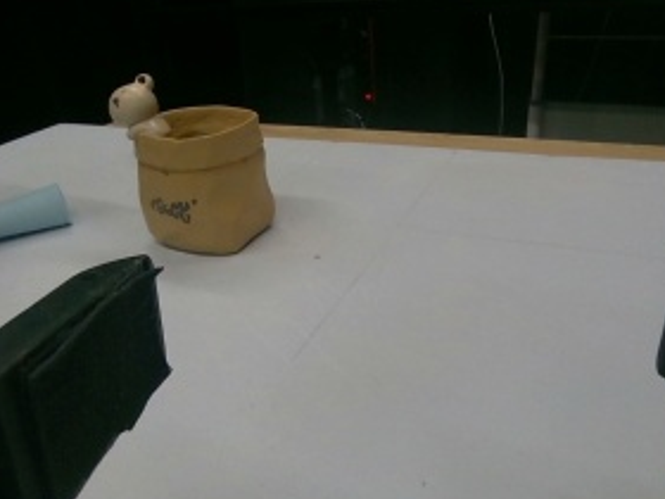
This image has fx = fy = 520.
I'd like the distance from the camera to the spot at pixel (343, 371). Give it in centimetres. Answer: around 22.6 centimetres
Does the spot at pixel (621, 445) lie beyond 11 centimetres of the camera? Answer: yes
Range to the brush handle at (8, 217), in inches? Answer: around 14.9 inches
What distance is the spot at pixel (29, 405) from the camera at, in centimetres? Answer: around 5.9 centimetres
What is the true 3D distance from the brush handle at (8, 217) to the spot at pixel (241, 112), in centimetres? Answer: around 18.6 centimetres
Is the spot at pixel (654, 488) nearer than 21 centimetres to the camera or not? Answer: yes
